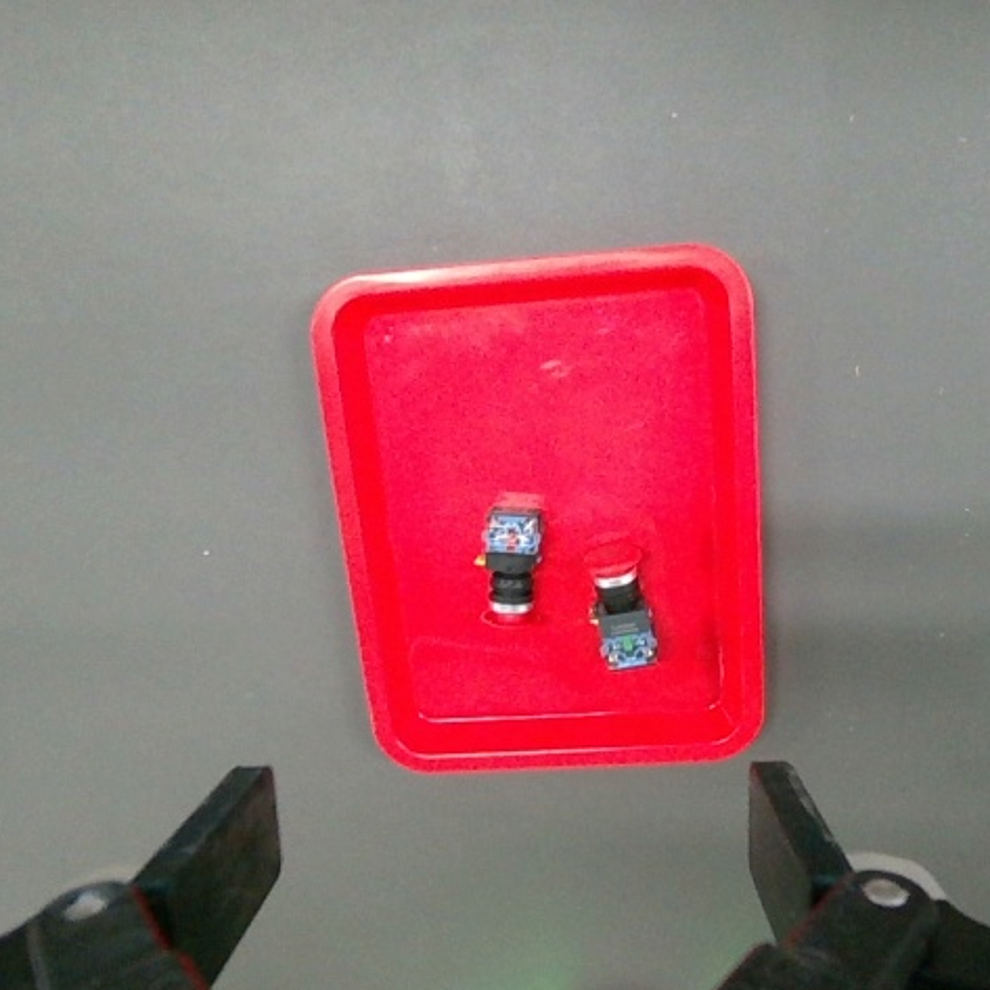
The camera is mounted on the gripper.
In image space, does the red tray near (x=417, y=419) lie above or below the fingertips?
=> Above.
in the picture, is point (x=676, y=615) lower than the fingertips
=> No.
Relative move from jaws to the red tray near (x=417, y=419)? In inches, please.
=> 3.4 in left, 3.5 in up, 14.6 in forward.
